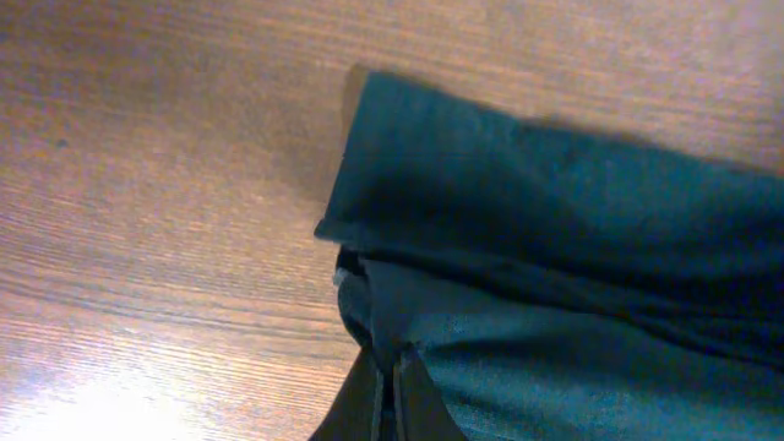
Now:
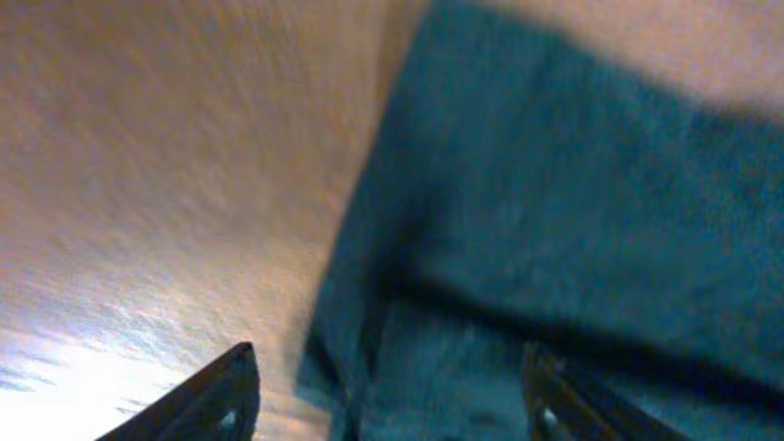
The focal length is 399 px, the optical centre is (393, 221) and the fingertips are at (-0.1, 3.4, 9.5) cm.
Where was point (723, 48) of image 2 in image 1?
[532, 93]
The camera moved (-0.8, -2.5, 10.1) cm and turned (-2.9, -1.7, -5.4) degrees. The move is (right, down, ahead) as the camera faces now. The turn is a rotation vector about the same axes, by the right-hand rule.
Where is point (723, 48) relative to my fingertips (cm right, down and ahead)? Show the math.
In image 1: (532, 93)
Lens distortion: small
Corrected for the turn = (532, 93) rotated by (2.9, 1.7, 5.4) degrees = (561, 83)
Disparity in x = 561 - 723 = -162 px
Pixels from centre = 561 - 393 = 168 px
Depth = (focal length * move right - pixels from centre * move ahead) / disparity = (399 * (-0.8) - 168 * 10.1) / (-162) = (-319.2 - 1696.8) / (-162) = -2016 / (-162) = 12.4 cm
Right of the camera ≈ 10.4 cm
Down from the camera ≈ -5.5 cm
From the fingertips = (right, down, depth) - fingertips = (10.4, -5.5, 12.4) - (-0.1, 3.4, 9.5) = (10.5, -8.9, 2.9) cm
Between the fingers? no
